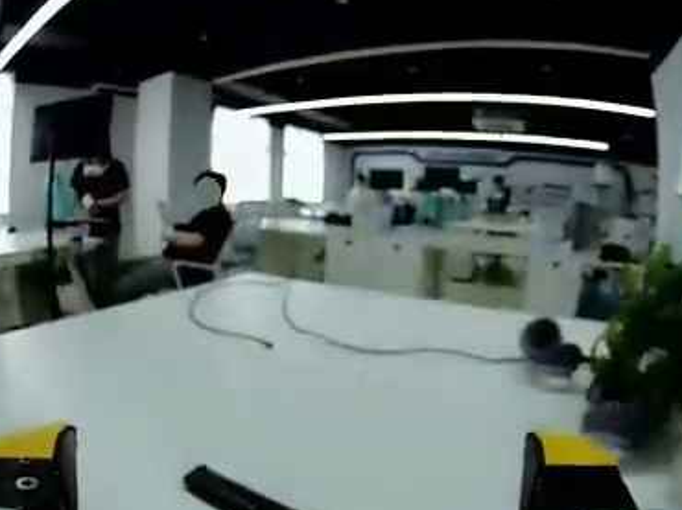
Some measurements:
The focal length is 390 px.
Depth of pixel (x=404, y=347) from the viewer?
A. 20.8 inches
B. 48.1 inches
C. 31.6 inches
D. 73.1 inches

C

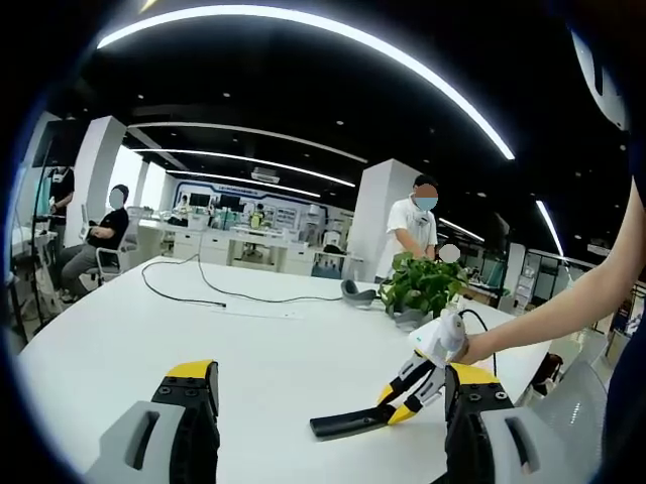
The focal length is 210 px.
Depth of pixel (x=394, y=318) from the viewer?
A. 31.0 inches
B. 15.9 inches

A

